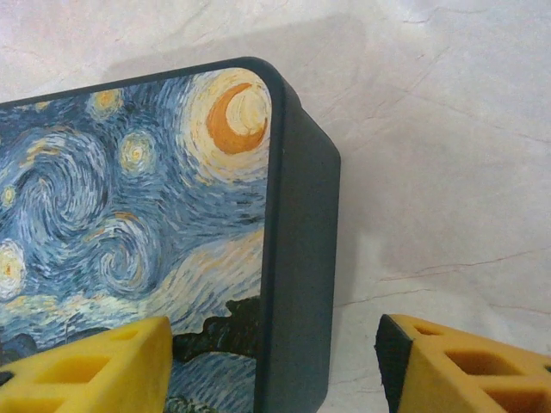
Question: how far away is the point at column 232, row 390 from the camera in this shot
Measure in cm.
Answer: ~8.3 cm

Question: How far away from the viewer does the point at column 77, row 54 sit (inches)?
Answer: ~9.7 in

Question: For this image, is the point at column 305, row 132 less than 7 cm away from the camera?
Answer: no

